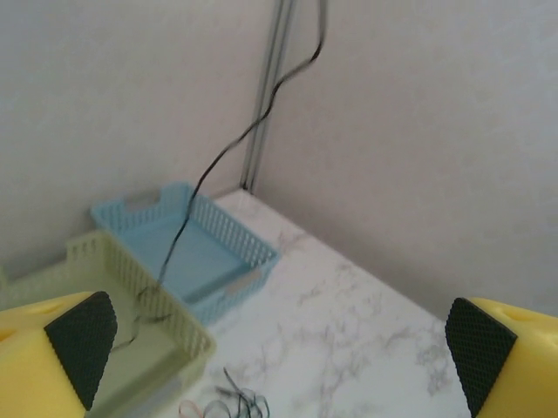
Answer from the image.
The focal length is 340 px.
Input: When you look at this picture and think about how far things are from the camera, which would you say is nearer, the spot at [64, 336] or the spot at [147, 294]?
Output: the spot at [64, 336]
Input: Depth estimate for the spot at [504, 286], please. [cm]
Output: 66.4 centimeters
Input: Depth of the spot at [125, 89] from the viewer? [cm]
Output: 55.4 centimeters
